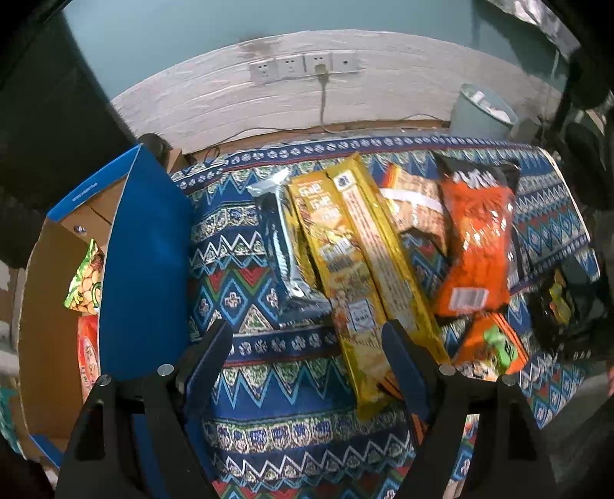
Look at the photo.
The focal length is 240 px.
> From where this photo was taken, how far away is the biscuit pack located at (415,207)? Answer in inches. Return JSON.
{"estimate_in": 8.0}
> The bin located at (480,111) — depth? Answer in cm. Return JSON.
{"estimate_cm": 49.8}
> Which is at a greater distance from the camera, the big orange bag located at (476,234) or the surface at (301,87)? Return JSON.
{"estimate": "surface at (301,87)"}
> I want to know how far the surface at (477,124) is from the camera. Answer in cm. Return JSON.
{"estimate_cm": 54.4}
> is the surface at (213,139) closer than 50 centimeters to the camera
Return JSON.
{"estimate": false}
